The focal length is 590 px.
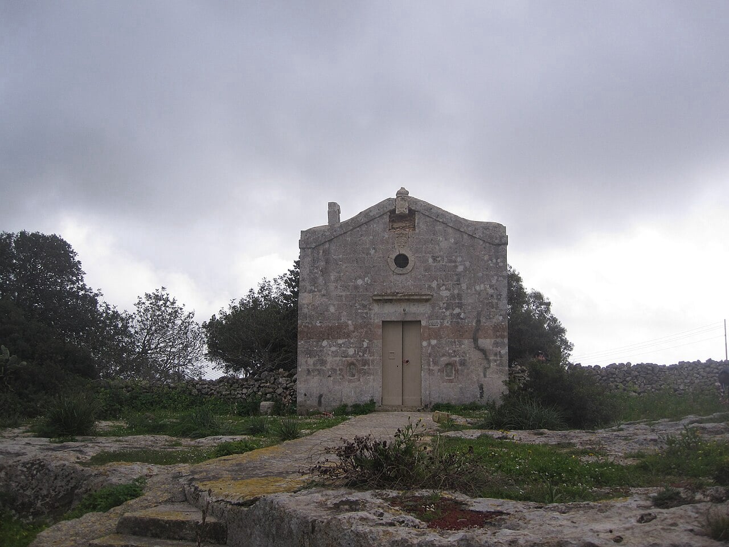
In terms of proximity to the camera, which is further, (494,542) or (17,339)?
(17,339)

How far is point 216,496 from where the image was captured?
17.1 feet

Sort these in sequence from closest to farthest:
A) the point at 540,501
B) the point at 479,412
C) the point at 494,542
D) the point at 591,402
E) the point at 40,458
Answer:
the point at 494,542 < the point at 540,501 < the point at 40,458 < the point at 591,402 < the point at 479,412

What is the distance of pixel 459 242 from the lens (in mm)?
17203

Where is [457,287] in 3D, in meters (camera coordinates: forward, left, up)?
(16.95, -2.64, -0.40)

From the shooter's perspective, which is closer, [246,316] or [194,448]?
[194,448]

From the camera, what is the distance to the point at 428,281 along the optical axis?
1709 centimetres

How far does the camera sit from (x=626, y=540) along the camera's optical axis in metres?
3.14

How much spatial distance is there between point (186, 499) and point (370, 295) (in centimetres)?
1157

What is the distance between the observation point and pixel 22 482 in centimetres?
732

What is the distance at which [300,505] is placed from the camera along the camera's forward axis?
424 centimetres

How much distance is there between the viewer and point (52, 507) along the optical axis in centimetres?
700

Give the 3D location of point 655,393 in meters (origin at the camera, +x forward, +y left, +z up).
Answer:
(17.84, -8.74, -3.60)

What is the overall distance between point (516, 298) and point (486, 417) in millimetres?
16599

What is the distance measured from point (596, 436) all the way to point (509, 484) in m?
3.43

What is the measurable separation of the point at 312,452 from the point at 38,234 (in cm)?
2281

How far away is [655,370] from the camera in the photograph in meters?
19.4

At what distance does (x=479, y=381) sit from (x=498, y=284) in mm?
2790

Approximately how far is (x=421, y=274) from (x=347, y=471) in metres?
12.5

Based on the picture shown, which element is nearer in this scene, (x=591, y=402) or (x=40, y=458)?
(x=40, y=458)

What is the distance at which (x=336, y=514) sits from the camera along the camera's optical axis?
3.93 metres

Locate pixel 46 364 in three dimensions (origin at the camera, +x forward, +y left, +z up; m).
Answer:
(18.56, 9.93, -2.84)

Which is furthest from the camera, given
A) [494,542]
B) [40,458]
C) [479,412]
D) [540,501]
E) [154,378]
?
[154,378]
